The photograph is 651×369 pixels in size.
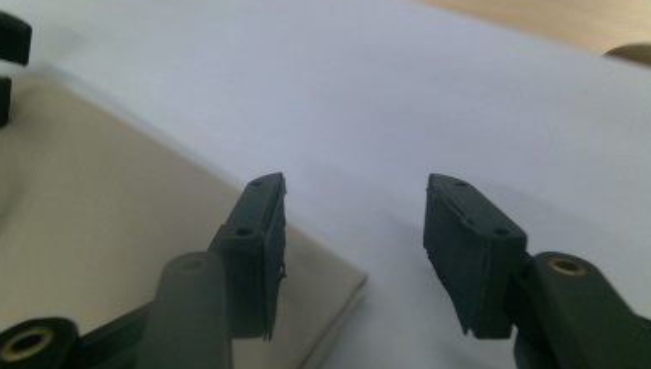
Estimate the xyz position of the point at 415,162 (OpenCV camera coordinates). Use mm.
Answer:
(34, -8, 140)

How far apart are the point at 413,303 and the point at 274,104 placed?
10.1cm

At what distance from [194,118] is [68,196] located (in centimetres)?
5.9

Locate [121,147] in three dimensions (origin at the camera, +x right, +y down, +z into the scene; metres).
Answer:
(-0.089, -0.016, 0.160)

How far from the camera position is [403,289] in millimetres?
117

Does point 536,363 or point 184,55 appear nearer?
point 536,363

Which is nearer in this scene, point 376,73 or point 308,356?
point 308,356

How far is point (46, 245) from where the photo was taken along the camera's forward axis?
0.128m

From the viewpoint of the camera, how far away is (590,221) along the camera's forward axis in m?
0.120

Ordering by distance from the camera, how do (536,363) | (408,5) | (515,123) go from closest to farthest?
(536,363) → (515,123) → (408,5)

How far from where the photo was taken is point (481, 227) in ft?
0.237

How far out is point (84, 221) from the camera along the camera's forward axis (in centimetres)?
13.4

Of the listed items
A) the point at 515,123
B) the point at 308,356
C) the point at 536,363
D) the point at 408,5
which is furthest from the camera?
the point at 408,5

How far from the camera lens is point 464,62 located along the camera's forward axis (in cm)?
16.2

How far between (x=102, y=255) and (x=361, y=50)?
0.136 metres

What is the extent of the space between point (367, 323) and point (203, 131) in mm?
105

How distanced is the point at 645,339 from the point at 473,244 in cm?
2.8

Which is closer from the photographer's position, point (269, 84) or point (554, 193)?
point (554, 193)

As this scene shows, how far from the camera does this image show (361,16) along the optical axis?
186 millimetres

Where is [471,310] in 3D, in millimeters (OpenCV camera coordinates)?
(29, 25, 75)

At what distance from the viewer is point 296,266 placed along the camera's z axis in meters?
0.124

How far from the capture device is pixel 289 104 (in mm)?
163

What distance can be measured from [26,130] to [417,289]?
190mm
